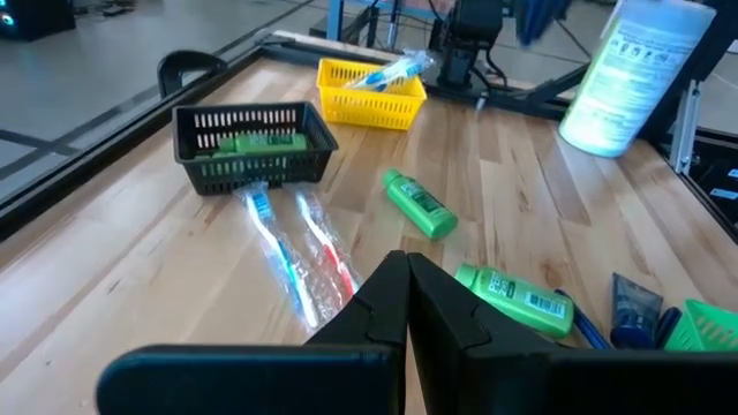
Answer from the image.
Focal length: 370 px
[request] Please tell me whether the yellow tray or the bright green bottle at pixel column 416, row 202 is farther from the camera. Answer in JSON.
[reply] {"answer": "yellow tray"}
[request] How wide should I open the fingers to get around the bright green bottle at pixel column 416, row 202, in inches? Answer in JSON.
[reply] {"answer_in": 1.3}
